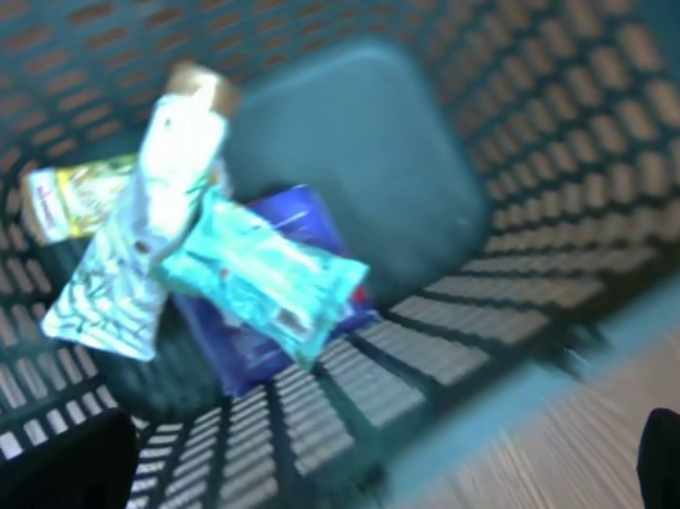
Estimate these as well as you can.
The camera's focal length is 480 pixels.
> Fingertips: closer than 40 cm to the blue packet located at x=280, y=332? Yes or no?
Yes
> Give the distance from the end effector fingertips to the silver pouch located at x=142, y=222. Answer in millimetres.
286 mm
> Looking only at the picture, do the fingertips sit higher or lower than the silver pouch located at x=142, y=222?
Lower
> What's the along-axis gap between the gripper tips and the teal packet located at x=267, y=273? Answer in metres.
0.228 m
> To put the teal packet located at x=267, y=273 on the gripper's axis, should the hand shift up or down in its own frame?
Down
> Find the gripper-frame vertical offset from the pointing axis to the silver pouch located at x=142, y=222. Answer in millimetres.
Down: 43 mm
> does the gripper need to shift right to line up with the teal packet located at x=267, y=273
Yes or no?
No
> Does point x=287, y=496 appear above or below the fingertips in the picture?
Below
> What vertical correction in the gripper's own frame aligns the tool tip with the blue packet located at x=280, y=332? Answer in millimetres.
Down: 116 mm
